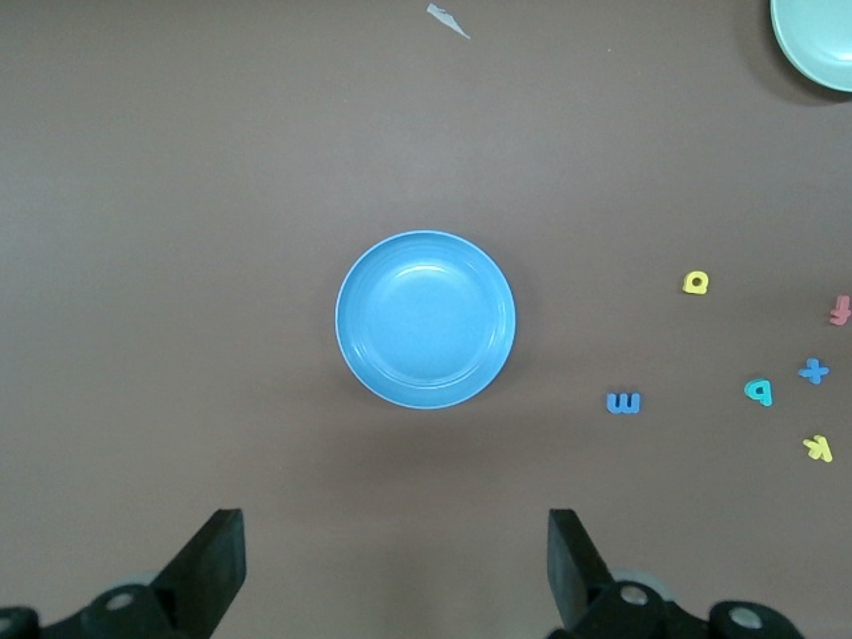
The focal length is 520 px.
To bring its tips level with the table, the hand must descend 431 millimetres.
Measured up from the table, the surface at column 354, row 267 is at 30 millimetres.
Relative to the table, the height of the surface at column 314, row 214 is 0 millimetres.
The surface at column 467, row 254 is 16 millimetres above the table.
